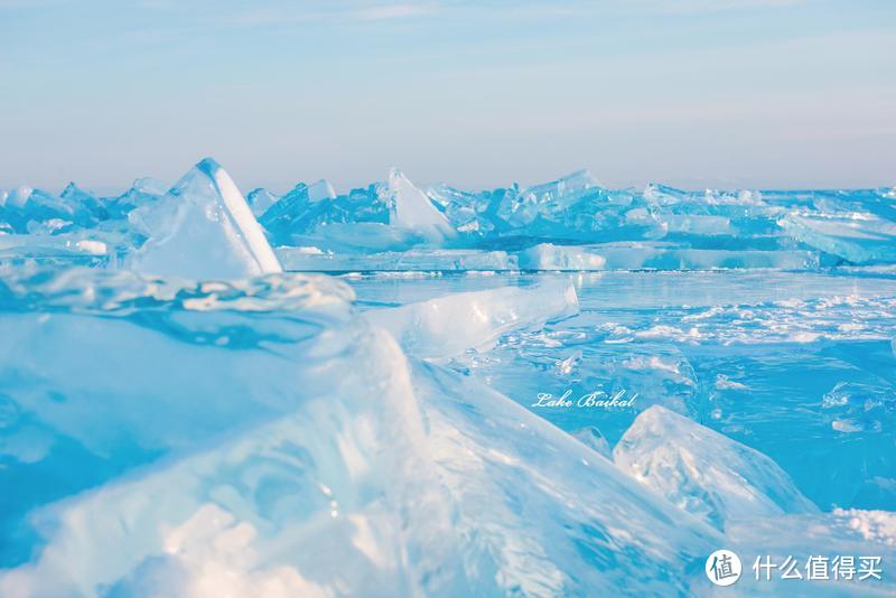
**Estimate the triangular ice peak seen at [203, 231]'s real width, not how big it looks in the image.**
Roughly 0.45 m.

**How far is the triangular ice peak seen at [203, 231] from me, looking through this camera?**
Roughly 4.57 m.

